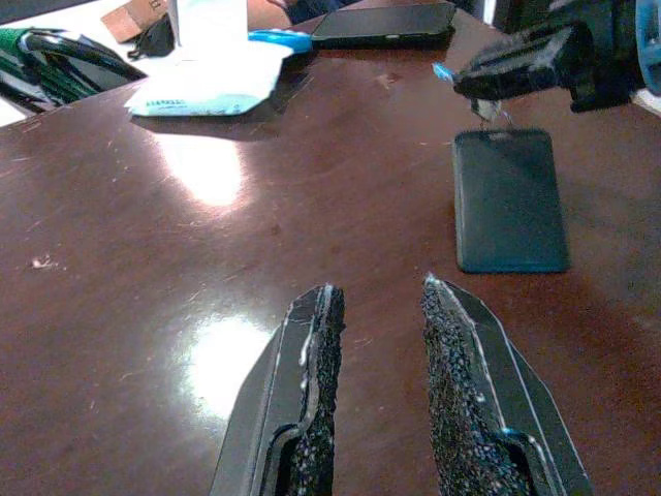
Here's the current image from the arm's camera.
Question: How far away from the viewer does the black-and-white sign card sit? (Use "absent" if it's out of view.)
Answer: absent

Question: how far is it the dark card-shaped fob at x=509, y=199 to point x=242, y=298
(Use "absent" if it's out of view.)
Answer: I'd say 18.3 cm.

